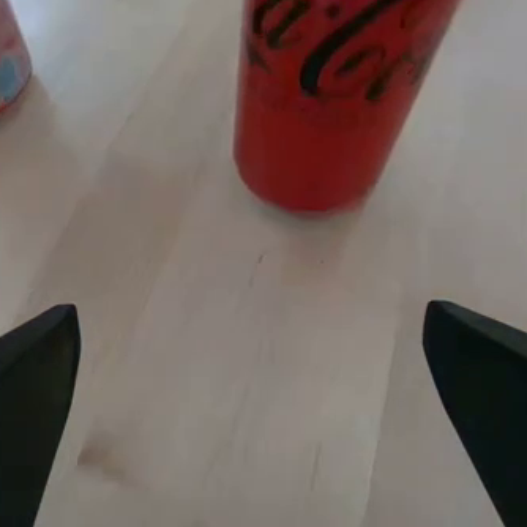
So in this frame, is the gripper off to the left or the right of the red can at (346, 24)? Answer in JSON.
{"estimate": "left"}
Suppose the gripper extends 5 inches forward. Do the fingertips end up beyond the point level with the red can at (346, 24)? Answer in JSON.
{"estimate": true}
